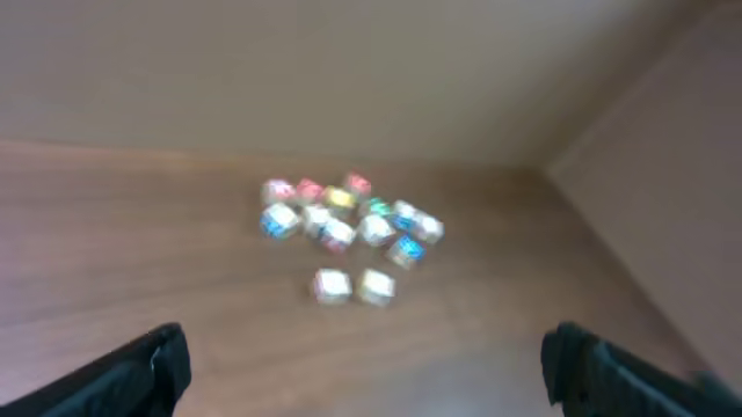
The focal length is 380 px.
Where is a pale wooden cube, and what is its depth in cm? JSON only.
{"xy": [333, 289], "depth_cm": 46.8}
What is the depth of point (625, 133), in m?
0.906
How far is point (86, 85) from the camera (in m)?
0.439
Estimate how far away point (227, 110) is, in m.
0.538
